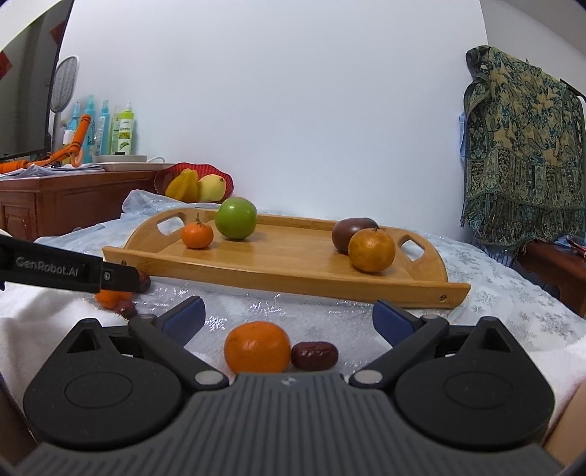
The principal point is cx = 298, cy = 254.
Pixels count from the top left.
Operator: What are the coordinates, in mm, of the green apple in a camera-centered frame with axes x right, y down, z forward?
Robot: (-70, -26, 352)
